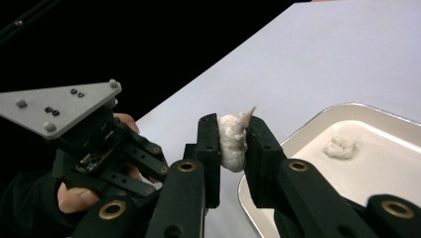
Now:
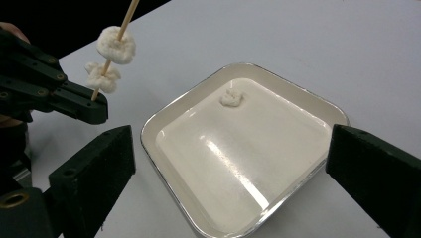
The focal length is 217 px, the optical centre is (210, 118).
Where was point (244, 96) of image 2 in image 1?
[357, 145]
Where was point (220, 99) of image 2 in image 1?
[325, 150]
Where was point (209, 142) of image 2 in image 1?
hidden
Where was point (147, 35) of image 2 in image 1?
[228, 78]
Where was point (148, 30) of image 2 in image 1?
[228, 73]
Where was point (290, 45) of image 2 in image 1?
[410, 71]
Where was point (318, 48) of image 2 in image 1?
out of view
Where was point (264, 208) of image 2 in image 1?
out of view
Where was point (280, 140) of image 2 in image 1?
out of view
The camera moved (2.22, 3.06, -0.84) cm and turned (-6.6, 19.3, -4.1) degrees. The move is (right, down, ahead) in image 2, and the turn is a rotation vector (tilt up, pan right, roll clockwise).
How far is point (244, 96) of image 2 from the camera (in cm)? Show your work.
Same point in image 1: (357, 145)
Lens distortion: small
Corrected for the turn = (357, 145) rotated by (6.6, -19.3, 4.1) degrees = (266, 124)
Parallax in y = 124 - 96 = 28 px
Pixels from centre = 124 - 118 = 6 px
Depth = (focal length * move down - pixels from centre * move ahead) / parallax = (217 * 3.06 - 6 * (-0.84)) / 28 = (664.02 - (-5.04)) / 28 = 669.06 / 28 = 23.9 cm
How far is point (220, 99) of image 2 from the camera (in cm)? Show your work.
Same point in image 1: (325, 150)
Lens distortion: small
Corrected for the turn = (325, 150) rotated by (6.6, -19.3, 4.1) degrees = (241, 127)
Parallax in y = 127 - 99 = 28 px
Pixels from centre = 127 - 118 = 9 px
Depth = (focal length * move down - pixels from centre * move ahead) / parallax = (217 * 3.06 - 9 * (-0.84)) / 28 = (664.02 - (-7.56)) / 28 = 671.58 / 28 = 24.0 cm
